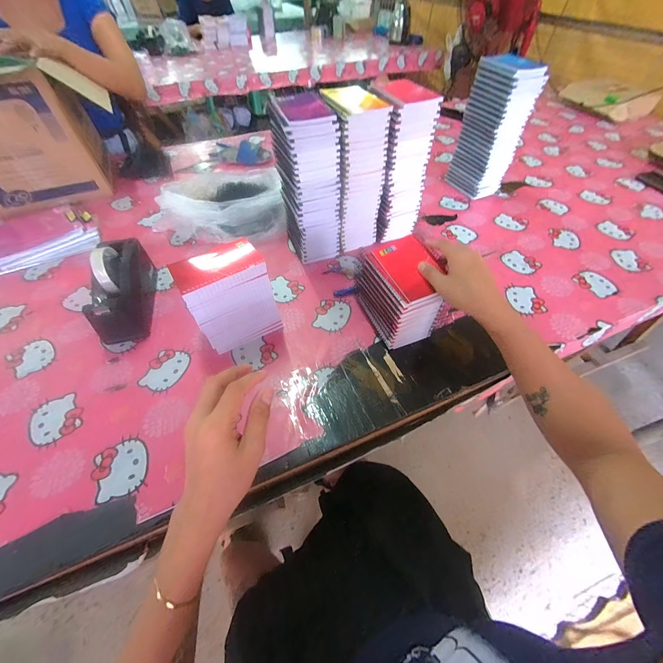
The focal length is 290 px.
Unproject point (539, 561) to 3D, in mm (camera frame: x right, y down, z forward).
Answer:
(776, 859, 1088)

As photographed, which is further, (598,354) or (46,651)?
(598,354)

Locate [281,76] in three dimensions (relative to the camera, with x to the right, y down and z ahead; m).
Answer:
(-0.326, -1.672, 1.917)

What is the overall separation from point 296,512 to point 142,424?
3.004 ft

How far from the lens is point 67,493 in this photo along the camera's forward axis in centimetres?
40.2

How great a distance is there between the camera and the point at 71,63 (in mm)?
790

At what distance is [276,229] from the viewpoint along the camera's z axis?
727 millimetres

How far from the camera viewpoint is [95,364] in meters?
0.53

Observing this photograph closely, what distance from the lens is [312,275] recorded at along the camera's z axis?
665 mm

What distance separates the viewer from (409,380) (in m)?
0.50

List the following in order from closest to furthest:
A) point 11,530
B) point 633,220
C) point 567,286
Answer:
1. point 11,530
2. point 567,286
3. point 633,220

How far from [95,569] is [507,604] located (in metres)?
1.30

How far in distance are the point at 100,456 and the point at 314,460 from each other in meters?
0.32

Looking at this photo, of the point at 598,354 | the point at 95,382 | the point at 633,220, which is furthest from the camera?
the point at 598,354

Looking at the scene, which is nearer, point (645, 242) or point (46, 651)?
point (645, 242)

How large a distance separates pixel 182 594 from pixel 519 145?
59.06 inches

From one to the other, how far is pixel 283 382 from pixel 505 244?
648 millimetres

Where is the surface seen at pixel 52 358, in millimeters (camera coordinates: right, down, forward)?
(-519, 49, 543)

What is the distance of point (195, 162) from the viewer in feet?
3.47

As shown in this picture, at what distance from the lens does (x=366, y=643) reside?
1.241 ft

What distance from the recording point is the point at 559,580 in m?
1.05

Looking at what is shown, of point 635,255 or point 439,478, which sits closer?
point 635,255

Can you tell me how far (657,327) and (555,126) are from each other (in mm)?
1056
